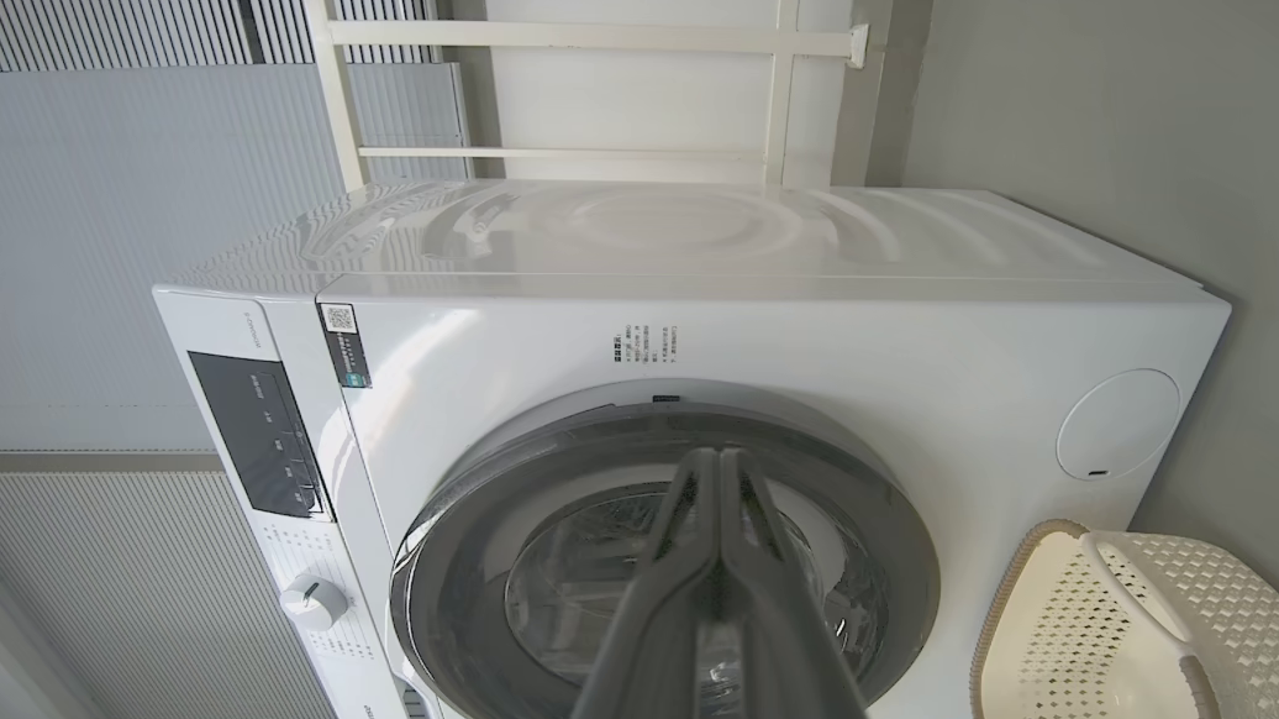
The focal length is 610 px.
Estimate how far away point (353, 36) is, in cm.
90.0
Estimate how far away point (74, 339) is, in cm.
119.6
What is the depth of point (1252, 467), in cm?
42.6
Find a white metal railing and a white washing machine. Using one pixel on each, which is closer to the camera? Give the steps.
White metal railing: at (627, 37), depth ≈ 92.4 cm
White washing machine: at (468, 352), depth ≈ 42.2 cm
Comparison: 42.2 < 92.4
Closer: white washing machine
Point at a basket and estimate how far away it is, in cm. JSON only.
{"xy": [1159, 682], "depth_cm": 53.8}
